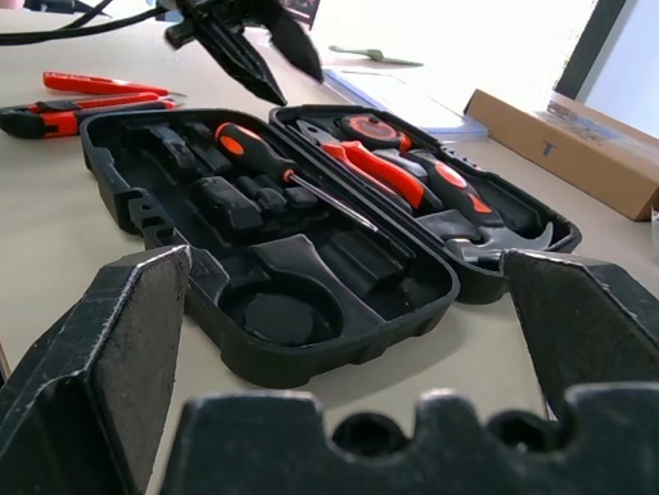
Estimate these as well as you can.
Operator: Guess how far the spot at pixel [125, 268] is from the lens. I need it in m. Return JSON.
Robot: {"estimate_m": 0.075}
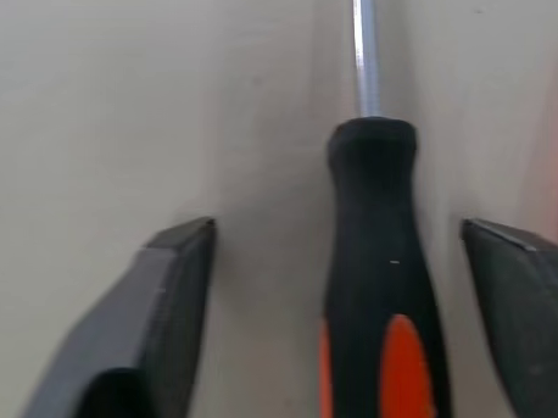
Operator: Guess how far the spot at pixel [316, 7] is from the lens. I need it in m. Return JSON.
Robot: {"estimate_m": 0.111}
